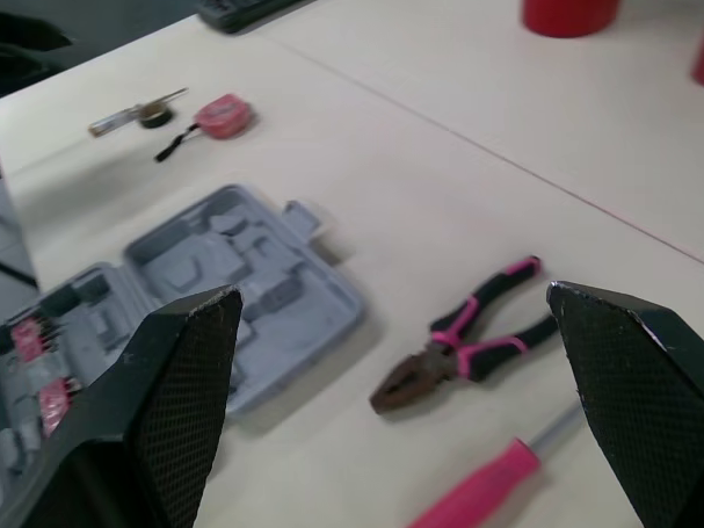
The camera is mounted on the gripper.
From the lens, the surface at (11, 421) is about 322 mm away.
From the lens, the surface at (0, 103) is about 679 mm away.
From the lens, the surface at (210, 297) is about 90 mm away.
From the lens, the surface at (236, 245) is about 387 mm away.
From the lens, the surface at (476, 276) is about 323 mm away.
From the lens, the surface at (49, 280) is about 417 mm away.
